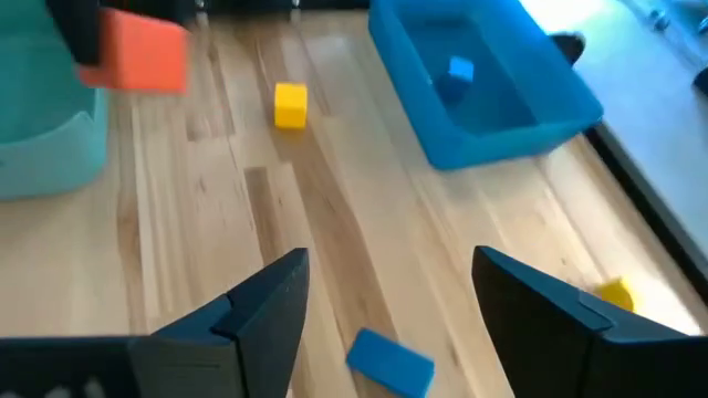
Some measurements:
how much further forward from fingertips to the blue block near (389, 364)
10.7 cm
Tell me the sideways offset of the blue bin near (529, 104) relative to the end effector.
right: 19.8 cm
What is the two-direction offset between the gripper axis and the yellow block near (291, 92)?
left: 7.8 cm / up: 3.2 cm
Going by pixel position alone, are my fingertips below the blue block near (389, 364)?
no
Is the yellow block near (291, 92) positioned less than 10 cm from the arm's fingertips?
no
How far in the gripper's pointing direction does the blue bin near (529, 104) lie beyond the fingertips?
36.4 cm
